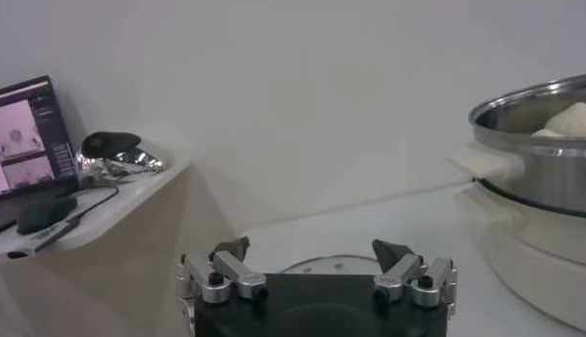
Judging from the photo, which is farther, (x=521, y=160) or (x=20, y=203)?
(x=20, y=203)

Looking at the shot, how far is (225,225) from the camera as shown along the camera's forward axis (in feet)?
2.565

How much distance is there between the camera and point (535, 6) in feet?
1.875

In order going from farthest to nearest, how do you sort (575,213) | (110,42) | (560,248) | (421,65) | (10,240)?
(110,42), (421,65), (10,240), (560,248), (575,213)

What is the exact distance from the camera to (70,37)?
690mm

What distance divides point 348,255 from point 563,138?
0.370m

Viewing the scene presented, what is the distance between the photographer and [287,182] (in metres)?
0.731

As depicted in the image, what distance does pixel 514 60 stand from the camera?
604 mm

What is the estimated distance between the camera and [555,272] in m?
0.326

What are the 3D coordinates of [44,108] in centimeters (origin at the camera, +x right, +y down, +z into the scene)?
(-55.2, -13.3, 71.0)

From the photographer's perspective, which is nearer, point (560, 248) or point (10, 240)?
point (560, 248)

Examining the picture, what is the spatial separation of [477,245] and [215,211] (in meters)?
0.555

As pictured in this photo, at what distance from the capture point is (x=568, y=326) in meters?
0.347

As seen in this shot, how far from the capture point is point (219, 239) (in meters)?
0.796

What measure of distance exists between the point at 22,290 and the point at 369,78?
1.097m

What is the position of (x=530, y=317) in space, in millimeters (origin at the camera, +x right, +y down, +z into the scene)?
(283, 177, 370)

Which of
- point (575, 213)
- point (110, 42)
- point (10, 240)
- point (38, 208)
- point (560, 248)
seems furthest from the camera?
point (110, 42)

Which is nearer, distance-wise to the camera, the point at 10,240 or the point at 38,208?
the point at 10,240

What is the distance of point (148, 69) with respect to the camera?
68.8 cm

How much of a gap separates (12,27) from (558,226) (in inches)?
40.49

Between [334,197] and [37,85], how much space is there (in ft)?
2.320

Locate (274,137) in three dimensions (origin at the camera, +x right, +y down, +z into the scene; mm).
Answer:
(-40, -68, 702)

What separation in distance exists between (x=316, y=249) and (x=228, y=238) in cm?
27.2
